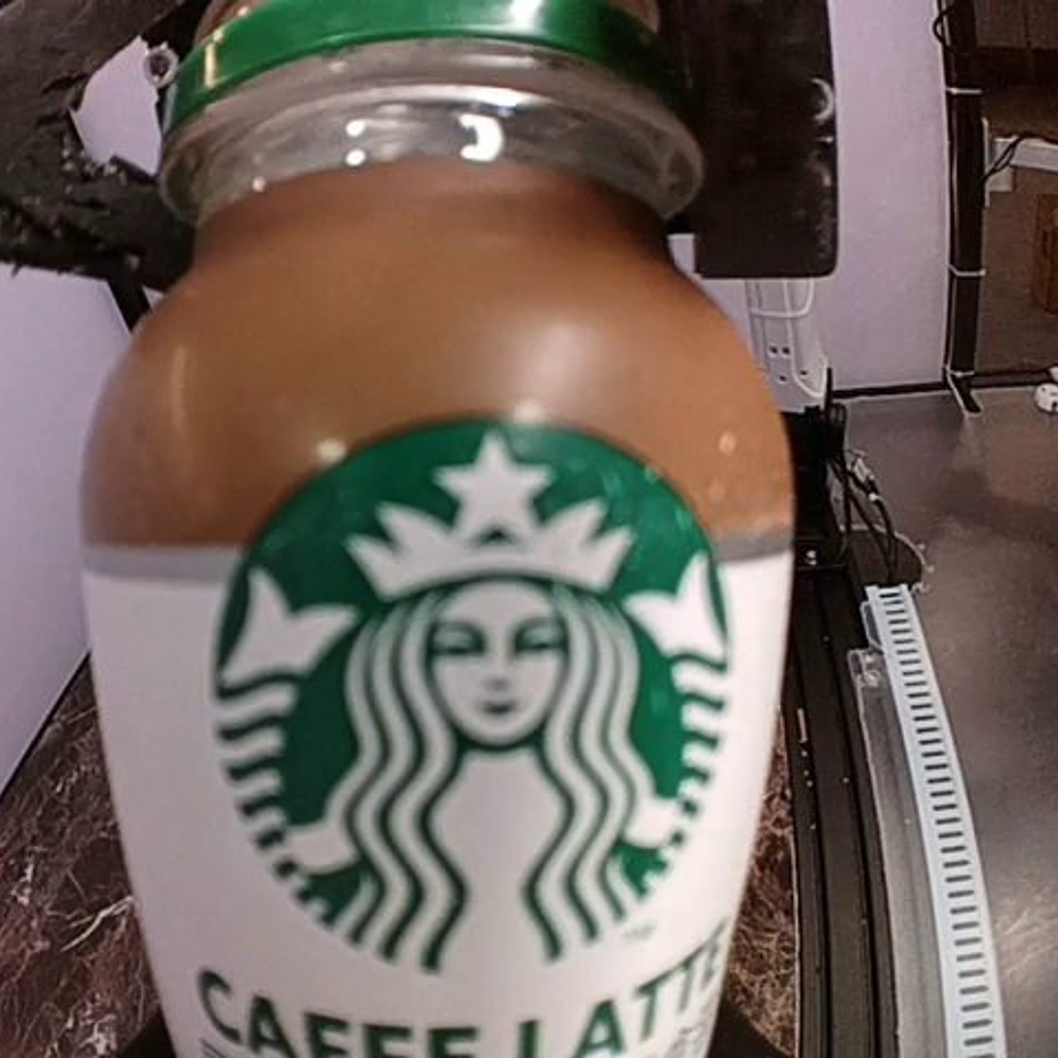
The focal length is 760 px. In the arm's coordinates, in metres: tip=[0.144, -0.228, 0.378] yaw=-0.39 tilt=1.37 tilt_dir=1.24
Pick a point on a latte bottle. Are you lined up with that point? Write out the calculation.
Latte bottle: at (437, 494)
Spot straight below the gripper: (445, 932)
Gap right in the image ≈ 0.017 m
Gap up in the image ≈ -0.003 m
Image right, in the arm's axes = (cos(yaw), sin(yaw)) = (cos(-0.39), sin(-0.39)) = (0.925, -0.380)
Image up, in the arm's axes = (-sin(yaw), cos(yaw)) = (0.380, 0.925)
Move = gap right × image right + gap up × image up = 0.017 × (0.925, -0.380) + (-0.003) × (0.380, 0.925) = (0.015, -0.009) m
Goal = tip + move = (0.144, -0.228) + (0.015, -0.009) = (0.159, -0.237) m
Distance to move = √(0.015² + (-0.009)²) = 0.017 m
Lined up (within 0.02 m)? 0.017 < 0.02, so yes
